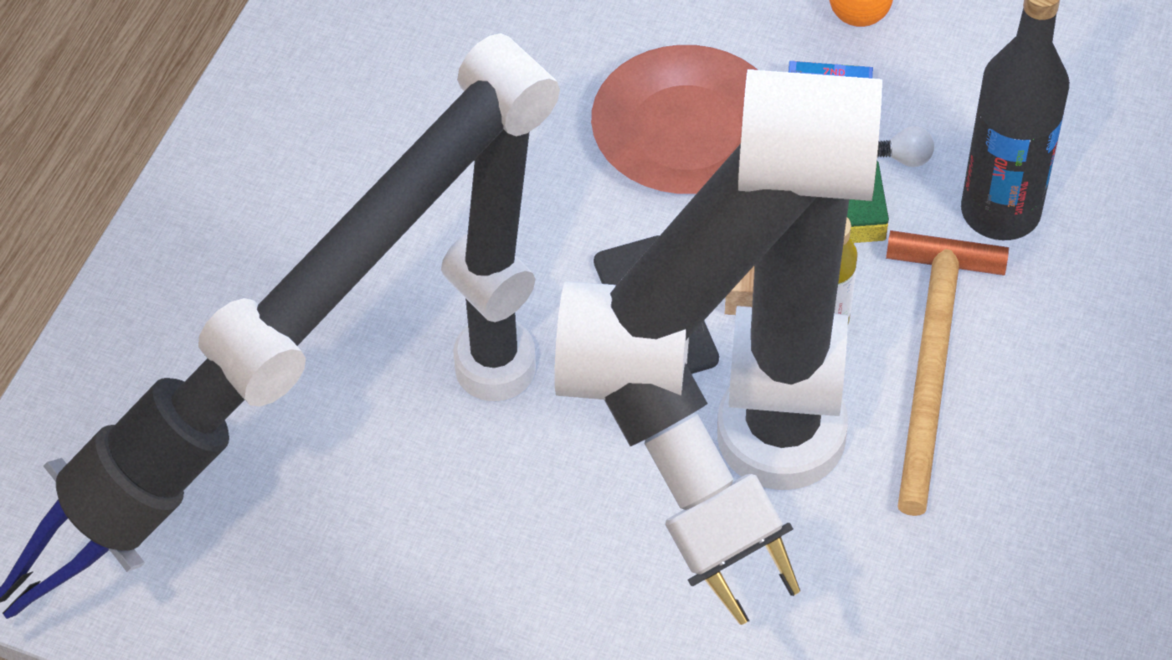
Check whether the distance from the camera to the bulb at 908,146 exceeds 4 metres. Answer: Nope.
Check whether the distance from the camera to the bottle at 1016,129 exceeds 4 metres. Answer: Nope.
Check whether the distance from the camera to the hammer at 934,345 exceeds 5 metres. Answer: Nope.
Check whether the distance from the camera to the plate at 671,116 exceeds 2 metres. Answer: Yep.
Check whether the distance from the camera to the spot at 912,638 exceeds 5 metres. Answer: Nope.
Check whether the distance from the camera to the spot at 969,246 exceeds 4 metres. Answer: Nope.
